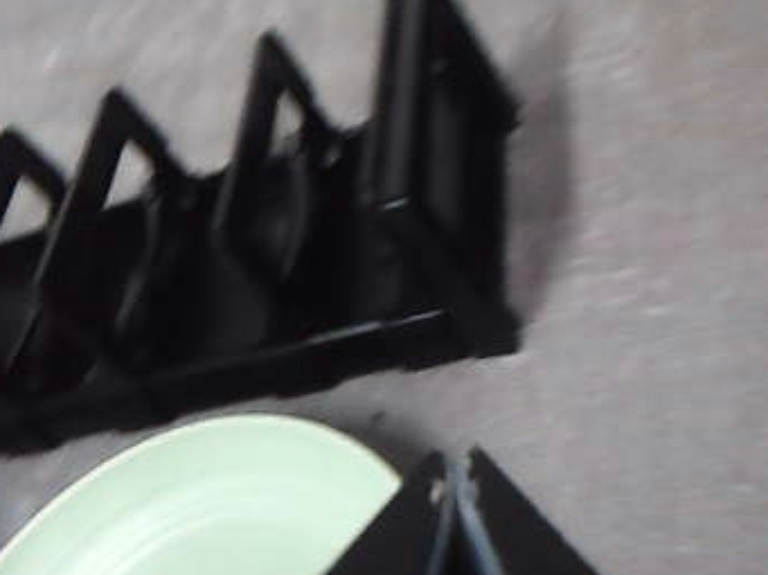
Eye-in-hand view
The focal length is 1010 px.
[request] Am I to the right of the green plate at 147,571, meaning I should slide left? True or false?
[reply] true
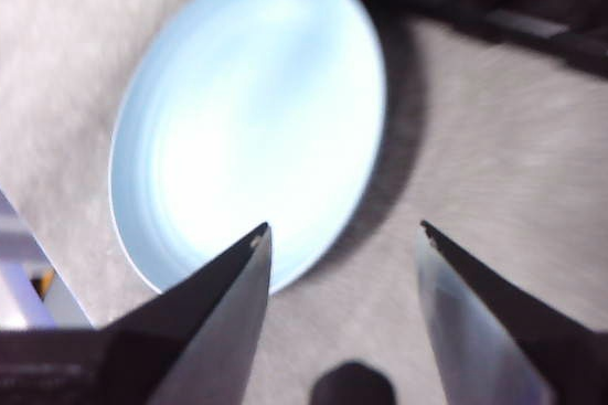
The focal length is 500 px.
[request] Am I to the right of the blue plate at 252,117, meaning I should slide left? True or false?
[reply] true
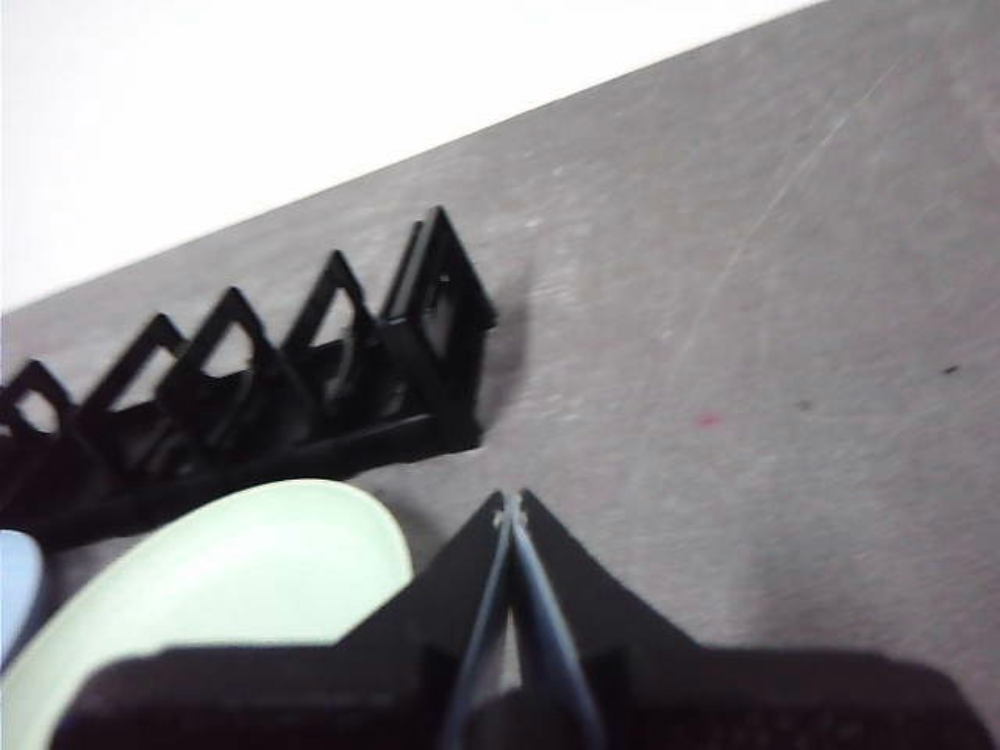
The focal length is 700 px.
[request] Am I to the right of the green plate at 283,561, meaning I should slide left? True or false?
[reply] true
